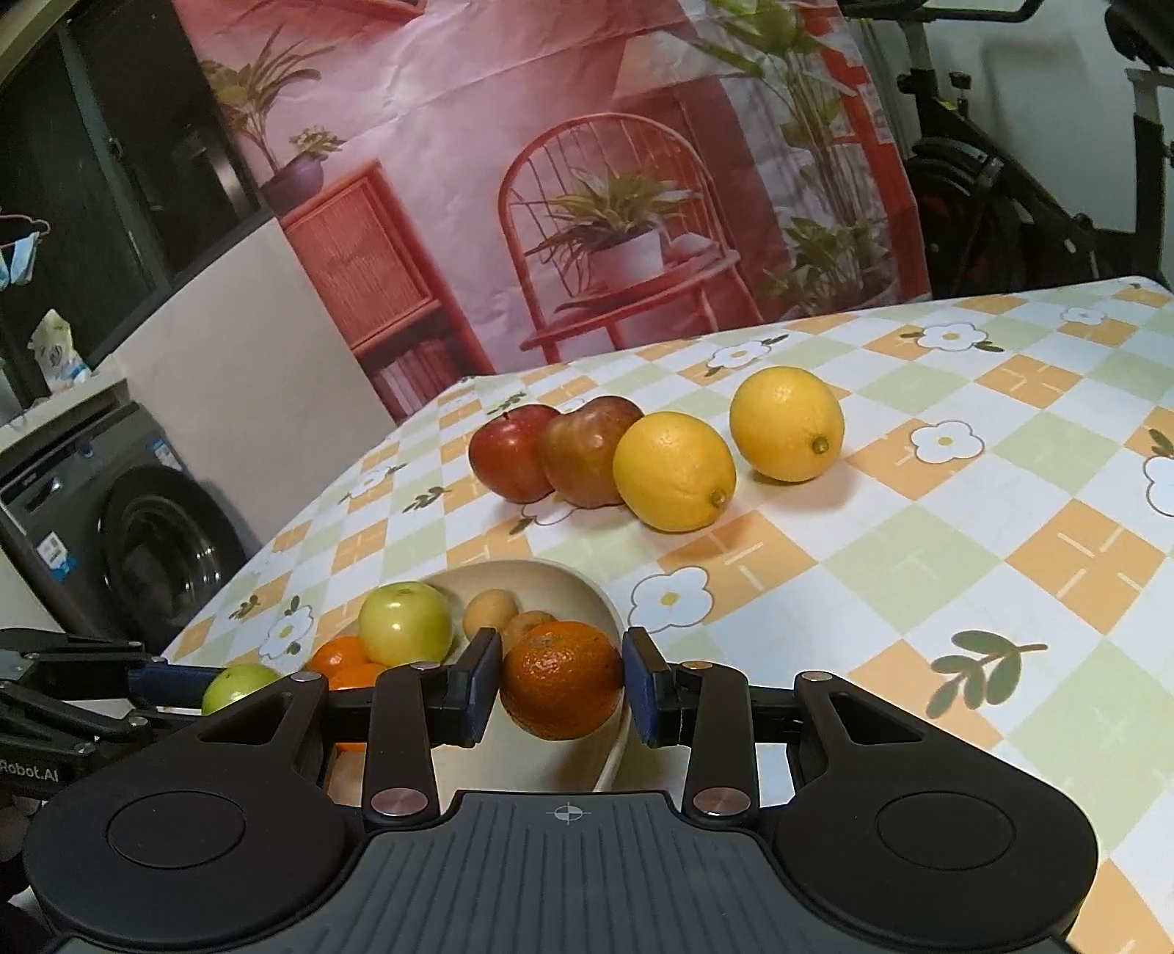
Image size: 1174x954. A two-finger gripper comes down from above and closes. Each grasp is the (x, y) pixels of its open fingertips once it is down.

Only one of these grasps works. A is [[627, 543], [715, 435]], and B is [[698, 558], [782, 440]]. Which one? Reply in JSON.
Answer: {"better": "A", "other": "misses"}

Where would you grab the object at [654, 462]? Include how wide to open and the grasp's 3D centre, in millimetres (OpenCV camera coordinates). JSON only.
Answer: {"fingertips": [[611, 495], [739, 491]], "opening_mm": 70, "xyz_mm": [52, -10, 257]}

